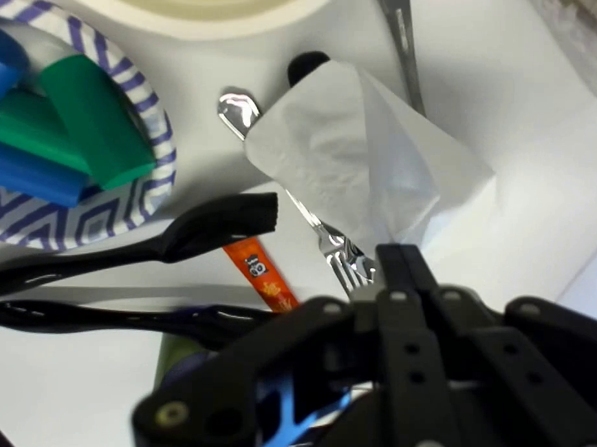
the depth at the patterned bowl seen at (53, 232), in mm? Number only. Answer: 285
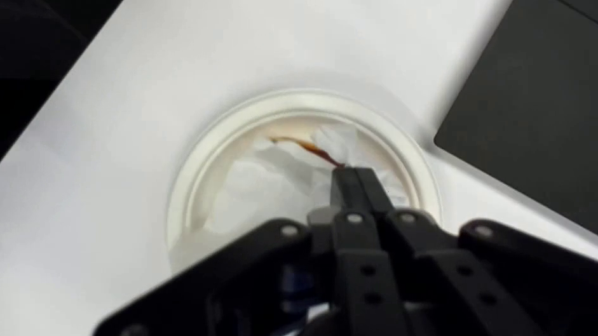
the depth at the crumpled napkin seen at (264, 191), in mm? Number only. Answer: 265
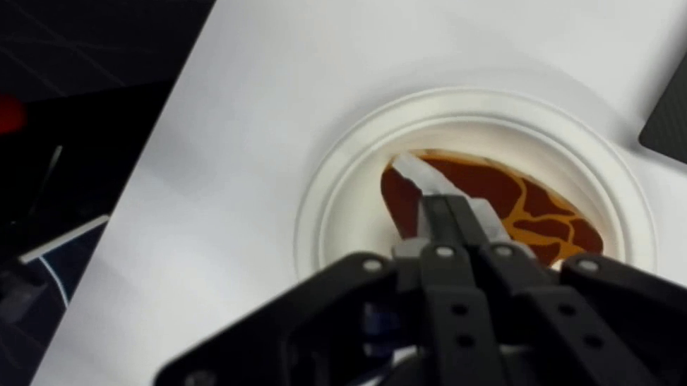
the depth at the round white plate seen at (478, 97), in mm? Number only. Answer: 220
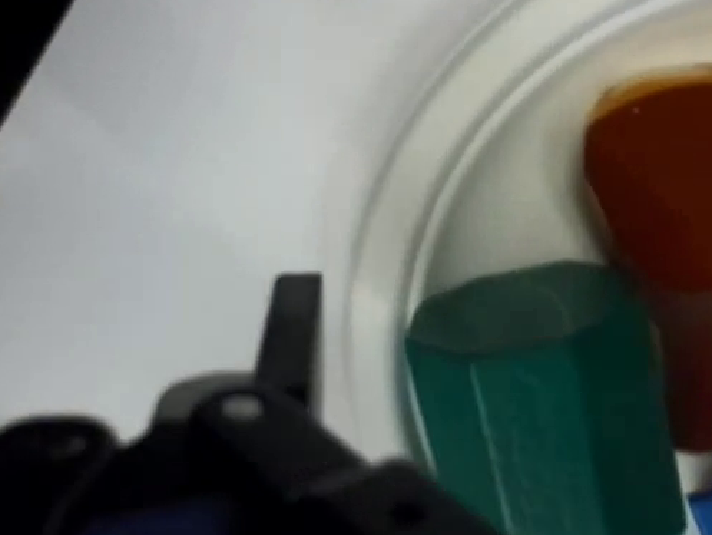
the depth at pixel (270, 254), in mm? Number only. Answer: 203
